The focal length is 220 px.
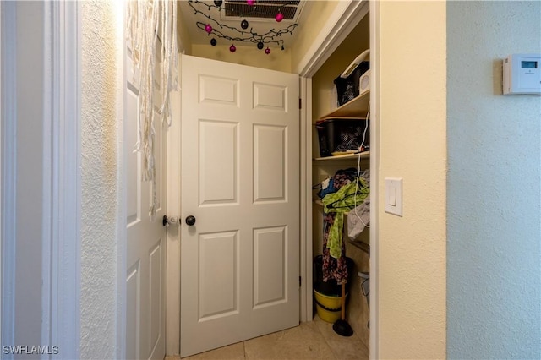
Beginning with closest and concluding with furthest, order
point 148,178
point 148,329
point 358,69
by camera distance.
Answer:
point 148,178 < point 148,329 < point 358,69

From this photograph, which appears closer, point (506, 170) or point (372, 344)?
point (506, 170)

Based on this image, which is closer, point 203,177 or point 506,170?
point 506,170

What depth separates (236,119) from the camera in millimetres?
1465

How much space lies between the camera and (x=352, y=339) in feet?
5.02

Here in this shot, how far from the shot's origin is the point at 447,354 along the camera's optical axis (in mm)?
530

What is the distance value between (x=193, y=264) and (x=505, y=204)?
145 cm

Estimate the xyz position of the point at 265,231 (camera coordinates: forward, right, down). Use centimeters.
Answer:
(156, -3, 37)

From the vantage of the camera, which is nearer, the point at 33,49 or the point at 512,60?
the point at 33,49

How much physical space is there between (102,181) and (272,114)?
1.16 m

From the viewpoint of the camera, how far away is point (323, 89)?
6.33ft

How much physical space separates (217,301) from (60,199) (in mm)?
1253

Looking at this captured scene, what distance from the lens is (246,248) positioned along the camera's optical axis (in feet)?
4.93

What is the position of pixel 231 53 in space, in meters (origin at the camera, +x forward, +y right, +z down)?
(1.88, -0.34, -1.09)

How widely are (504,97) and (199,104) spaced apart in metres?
1.36

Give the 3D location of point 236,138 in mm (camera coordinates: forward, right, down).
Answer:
(1472, -231, -283)

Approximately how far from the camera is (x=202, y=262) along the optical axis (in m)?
1.42

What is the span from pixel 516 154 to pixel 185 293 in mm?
1618

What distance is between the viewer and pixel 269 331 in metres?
1.56

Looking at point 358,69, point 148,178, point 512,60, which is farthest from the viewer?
point 358,69

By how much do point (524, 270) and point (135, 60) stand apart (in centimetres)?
131

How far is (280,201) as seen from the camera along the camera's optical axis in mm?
1604

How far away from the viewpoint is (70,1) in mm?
469
